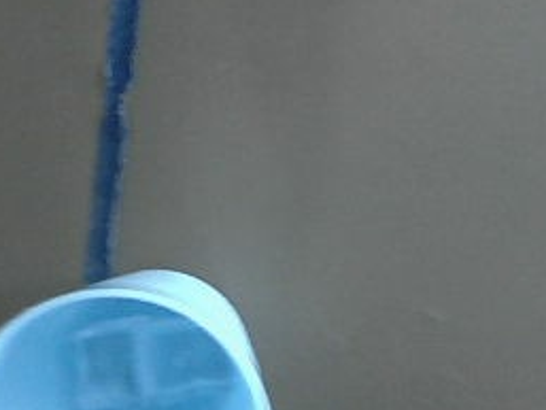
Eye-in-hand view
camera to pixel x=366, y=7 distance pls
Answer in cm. 30.4 centimetres
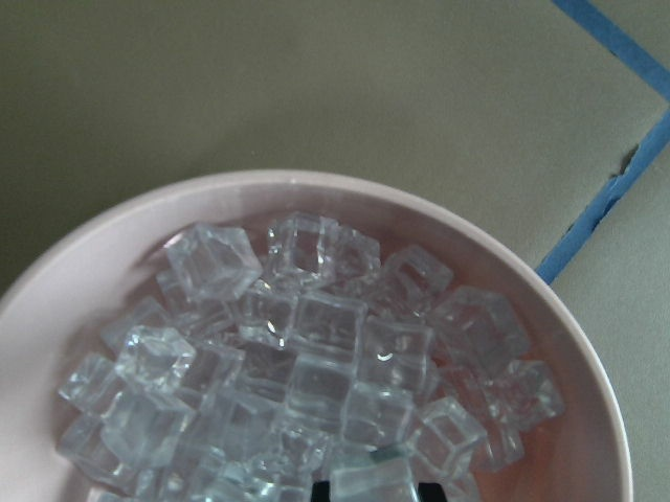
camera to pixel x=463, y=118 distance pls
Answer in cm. 22.4 centimetres
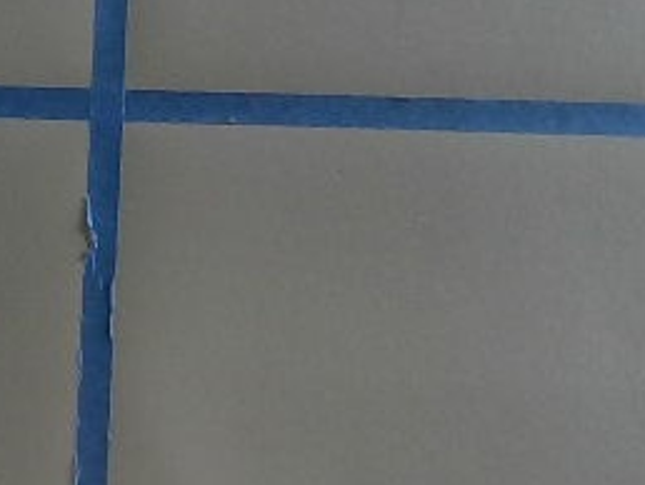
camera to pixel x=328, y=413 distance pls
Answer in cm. 35.2 centimetres
